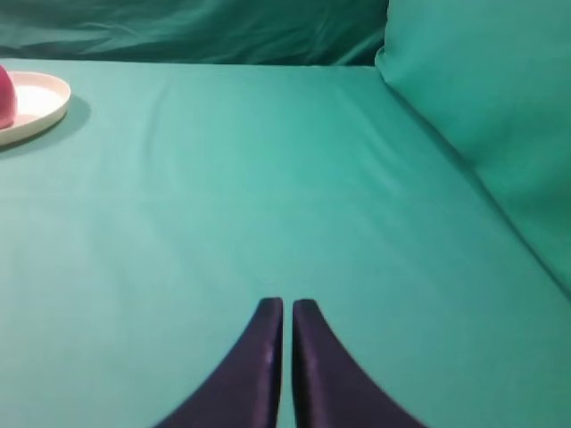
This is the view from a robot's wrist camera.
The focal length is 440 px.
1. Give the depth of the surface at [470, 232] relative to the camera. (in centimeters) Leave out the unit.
37
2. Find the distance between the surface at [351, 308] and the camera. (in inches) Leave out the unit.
12
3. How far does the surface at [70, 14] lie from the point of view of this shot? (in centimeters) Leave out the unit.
67
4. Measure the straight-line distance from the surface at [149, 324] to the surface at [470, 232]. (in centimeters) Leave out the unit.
26
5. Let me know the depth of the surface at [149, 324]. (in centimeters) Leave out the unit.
28
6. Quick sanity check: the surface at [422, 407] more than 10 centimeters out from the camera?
Yes.
